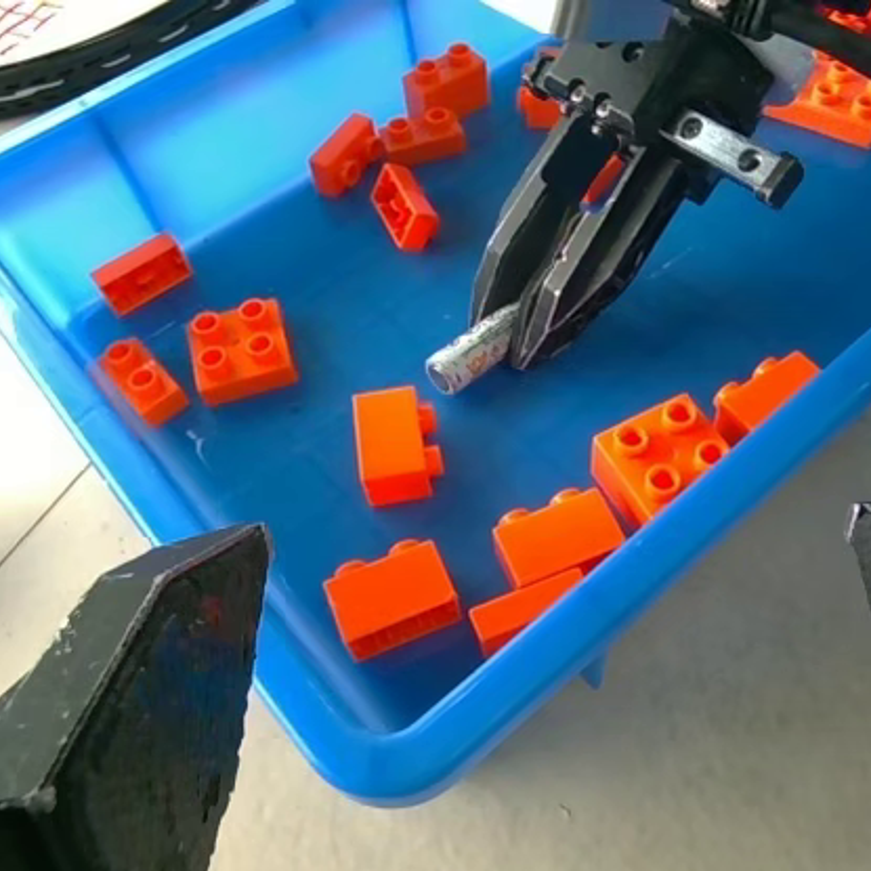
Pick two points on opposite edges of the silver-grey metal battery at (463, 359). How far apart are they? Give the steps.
True size ≈ 3.0 cm
Edge pixels: (431, 383), (513, 325)
Size in the image = sqrt((513 - 431)^2 + (383 - 325)^2) = 100 px
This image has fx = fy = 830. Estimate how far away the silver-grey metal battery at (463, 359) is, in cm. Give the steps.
Depth = focal length * true size / size in the image = 830 * 3.0 / 100 = 24.9 cm
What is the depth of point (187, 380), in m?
0.257
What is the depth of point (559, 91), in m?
0.219
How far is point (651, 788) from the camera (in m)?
0.185
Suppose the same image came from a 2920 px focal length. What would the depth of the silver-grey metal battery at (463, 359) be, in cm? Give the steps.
Depth = focal length * true size / size in the image = 2920 * 3.0 / 100 = 87.6 cm
